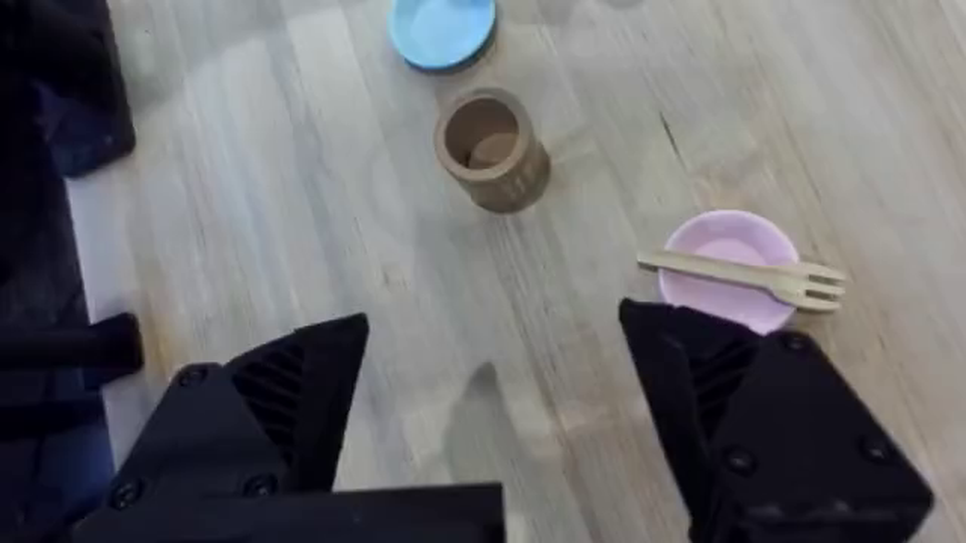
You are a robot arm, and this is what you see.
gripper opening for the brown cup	52mm.
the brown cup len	80mm.
